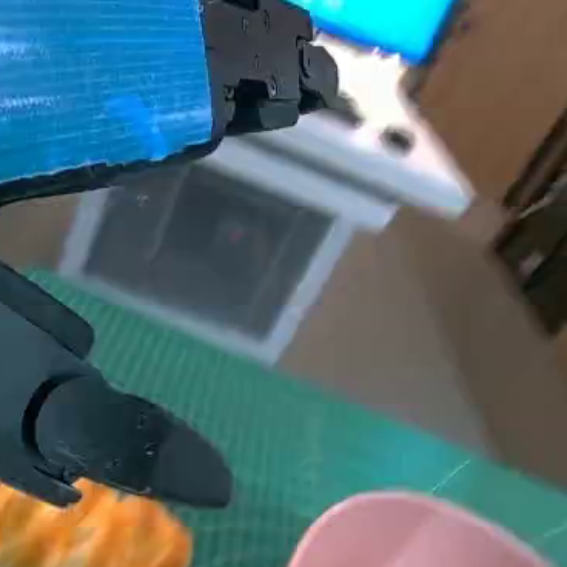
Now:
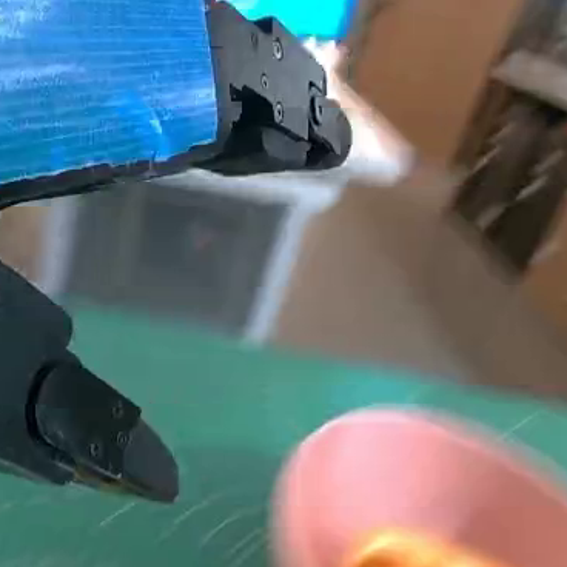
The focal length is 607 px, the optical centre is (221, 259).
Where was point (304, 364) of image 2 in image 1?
[333, 411]
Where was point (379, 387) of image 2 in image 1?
[412, 453]
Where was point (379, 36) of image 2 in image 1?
[454, 59]
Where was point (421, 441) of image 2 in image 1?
[469, 554]
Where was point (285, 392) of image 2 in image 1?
[309, 442]
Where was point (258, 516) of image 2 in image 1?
out of view
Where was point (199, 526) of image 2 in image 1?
out of view
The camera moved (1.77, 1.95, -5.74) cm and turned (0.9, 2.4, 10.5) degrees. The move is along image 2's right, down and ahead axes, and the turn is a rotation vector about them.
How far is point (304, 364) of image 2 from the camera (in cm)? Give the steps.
Same point in image 1: (333, 411)
Lens distortion: small
With the camera's turn undone = (333, 411) rotated by (-0.9, -2.4, -10.5) degrees = (334, 399)
Disparity in y = 399 - 364 = 35 px
Pixels from centre = 399 - 259 = 140 px
Depth = (focal length × move down - pixels from centre × move ahead) / disparity = (607 × 1.95 - 140 × (-5.74)) / 35 = (1183.65 - (-803.6)) / 35 = 1987.25 / 35 = 56.8 cm
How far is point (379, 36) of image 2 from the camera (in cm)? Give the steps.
Same point in image 1: (454, 59)
Lens distortion: small
With the camera's turn undone = (454, 59) rotated by (-0.9, -2.4, -10.5) degrees = (386, 36)
Disparity in x = 386 - 379 = 7 px, too small to triangulate
Depth by eye ≈ 279.7 cm
